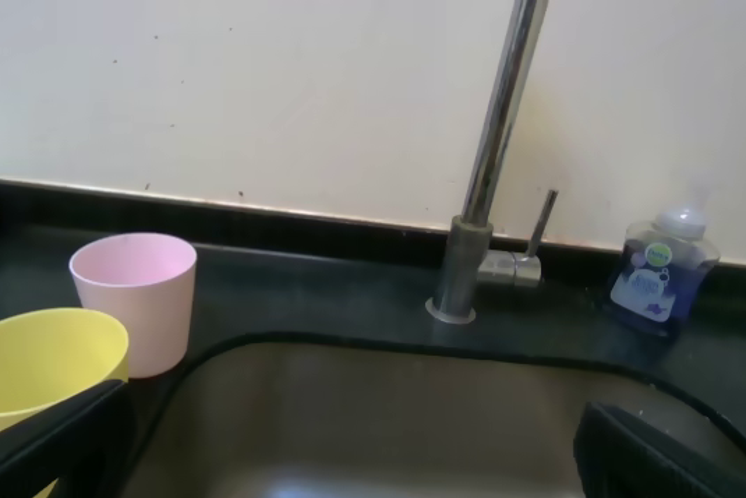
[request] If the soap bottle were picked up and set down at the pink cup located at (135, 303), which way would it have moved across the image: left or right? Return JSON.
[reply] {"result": "left"}
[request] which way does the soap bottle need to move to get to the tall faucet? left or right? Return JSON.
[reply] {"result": "left"}
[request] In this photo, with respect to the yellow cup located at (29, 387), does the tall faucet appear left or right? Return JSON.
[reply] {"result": "right"}
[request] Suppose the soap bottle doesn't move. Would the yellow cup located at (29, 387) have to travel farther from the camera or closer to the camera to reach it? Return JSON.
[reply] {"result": "farther"}
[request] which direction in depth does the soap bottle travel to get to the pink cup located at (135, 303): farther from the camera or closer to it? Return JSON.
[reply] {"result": "closer"}
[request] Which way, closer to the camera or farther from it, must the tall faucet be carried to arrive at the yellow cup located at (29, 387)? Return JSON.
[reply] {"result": "closer"}
